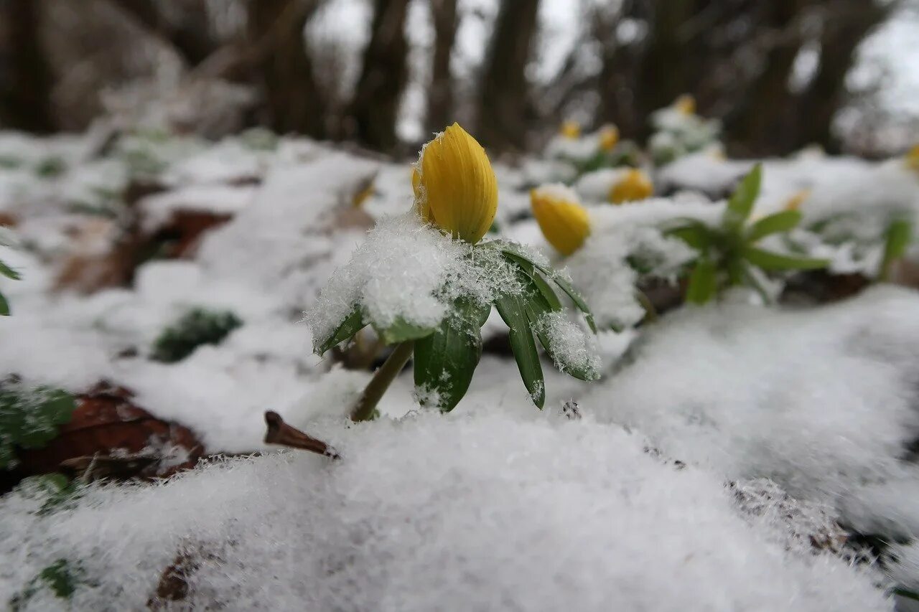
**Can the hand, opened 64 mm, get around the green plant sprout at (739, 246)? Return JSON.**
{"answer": true}

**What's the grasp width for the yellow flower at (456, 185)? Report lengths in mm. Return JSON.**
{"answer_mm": 16}

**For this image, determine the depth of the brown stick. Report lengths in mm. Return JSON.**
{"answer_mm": 106}

